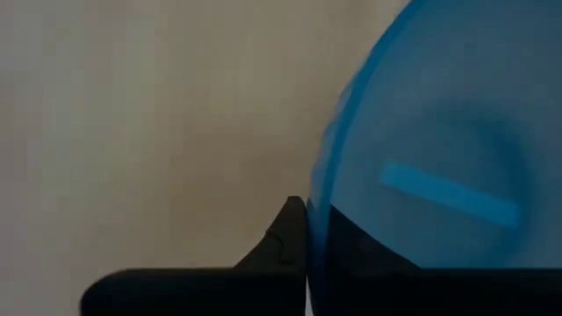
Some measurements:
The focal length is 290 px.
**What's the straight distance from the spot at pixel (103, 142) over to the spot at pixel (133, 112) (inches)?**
I'd say 0.8 in.

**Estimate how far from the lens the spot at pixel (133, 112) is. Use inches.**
Roughly 5.6 in.

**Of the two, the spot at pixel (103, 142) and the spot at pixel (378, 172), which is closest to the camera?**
The spot at pixel (378, 172), I think.

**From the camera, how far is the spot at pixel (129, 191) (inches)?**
Somewhere near 5.6 in.

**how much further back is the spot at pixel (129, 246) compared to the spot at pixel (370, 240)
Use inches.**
Close to 2.8 in.

